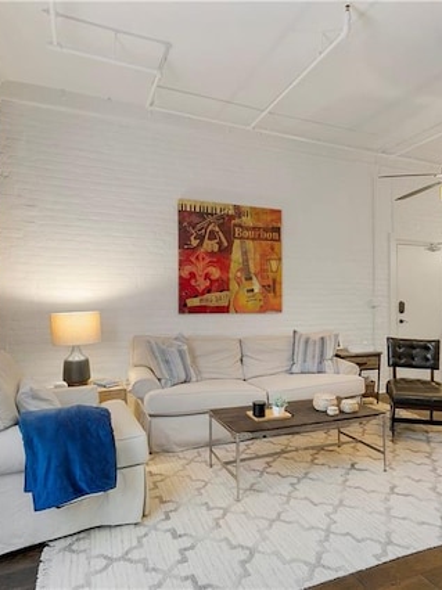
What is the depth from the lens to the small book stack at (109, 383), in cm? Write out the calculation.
Edge pixels: (92, 383), (122, 383)
Real size across the line of sight: about 27.2 cm
Size in the image = 122 - 92 = 30 px
Focal length: about 410 px
Distance from the camera = focal length * real size / size in the image = 410 * 27.2 / 30 = 371.7 cm
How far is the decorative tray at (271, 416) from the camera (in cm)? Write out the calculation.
Edge pixels: (248, 416), (292, 415)
Real size across the line of sight: about 31.0 cm
Size in the image = sqrt((292 - 248)^2 + (416 - 415)^2) = 44 px
Distance from the camera = focal length * real size / size in the image = 410 * 31.0 / 44 = 288.9 cm
